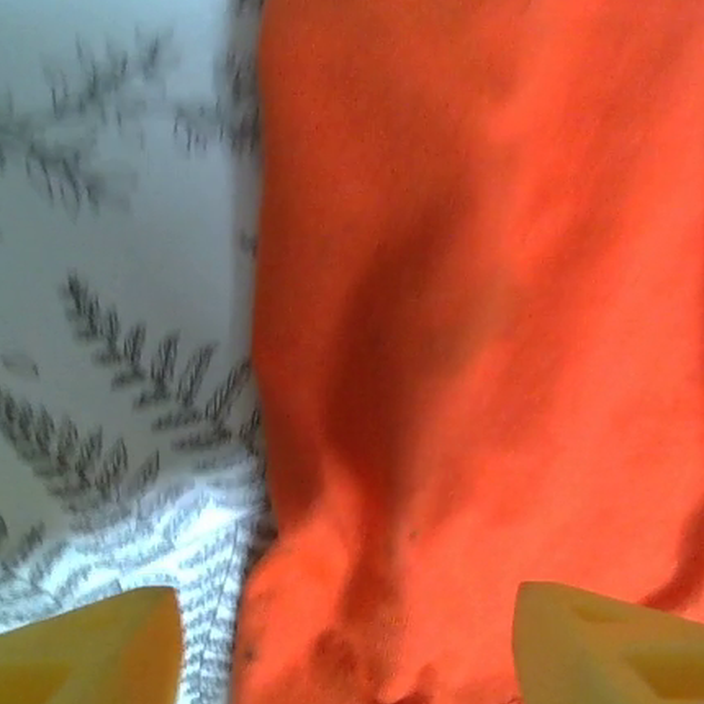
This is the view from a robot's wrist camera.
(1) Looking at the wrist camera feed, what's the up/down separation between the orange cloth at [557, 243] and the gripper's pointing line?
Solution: Up 1.6 inches
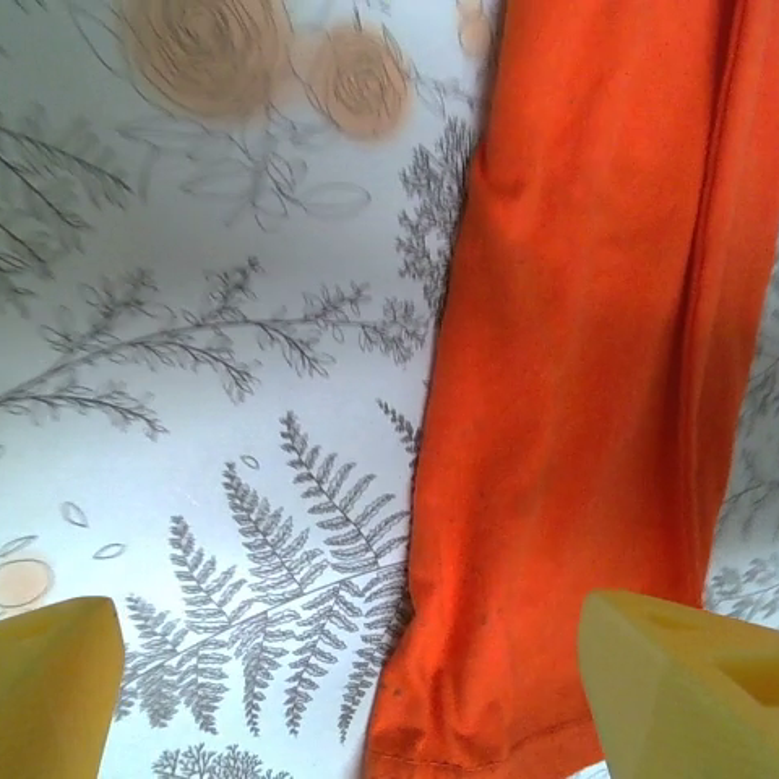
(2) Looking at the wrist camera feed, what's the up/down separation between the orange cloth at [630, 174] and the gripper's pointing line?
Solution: Up 1.8 inches
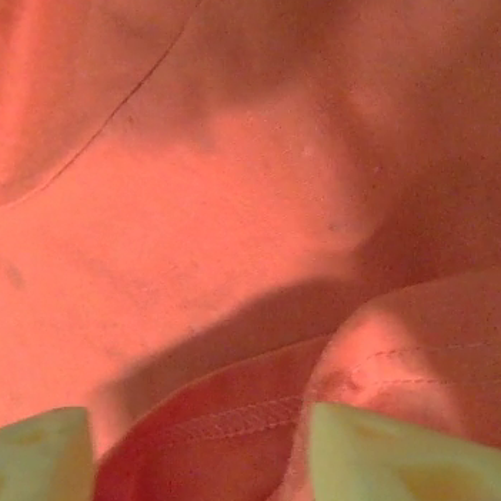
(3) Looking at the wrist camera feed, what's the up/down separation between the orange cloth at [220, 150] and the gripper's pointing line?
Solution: Up 1.1 inches
